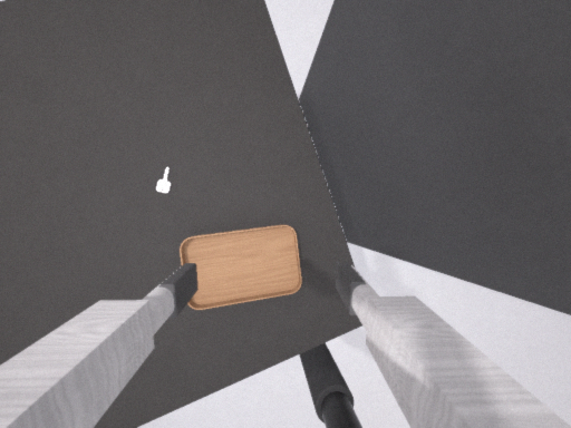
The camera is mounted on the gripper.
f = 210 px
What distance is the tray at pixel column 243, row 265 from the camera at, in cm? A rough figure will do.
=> 45 cm
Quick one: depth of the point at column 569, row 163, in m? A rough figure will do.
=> 0.30 m
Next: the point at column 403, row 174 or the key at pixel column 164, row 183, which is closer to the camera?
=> The key at pixel column 164, row 183
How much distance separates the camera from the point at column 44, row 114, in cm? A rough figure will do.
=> 40 cm
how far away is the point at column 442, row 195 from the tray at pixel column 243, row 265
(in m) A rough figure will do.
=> 0.51 m
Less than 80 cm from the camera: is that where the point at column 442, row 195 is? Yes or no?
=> Yes
